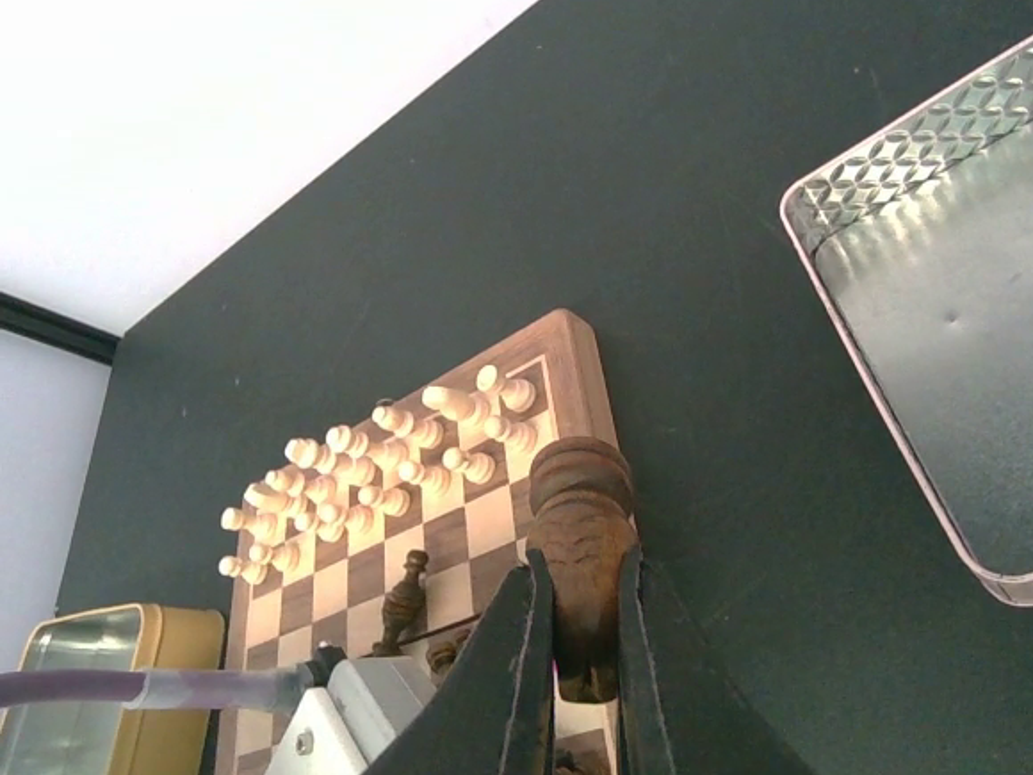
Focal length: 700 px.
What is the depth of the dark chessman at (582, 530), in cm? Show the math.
Actual size ≈ 3.8 cm
Endpoints: (582, 437), (582, 702)
Size in the image = 702 - 437 = 265 px
Depth = focal length × actual size / size in the image = 700 × 3.8 / 265 = 10.0 cm
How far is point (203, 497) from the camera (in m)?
0.576
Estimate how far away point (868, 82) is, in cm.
34.6
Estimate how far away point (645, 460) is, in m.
0.339
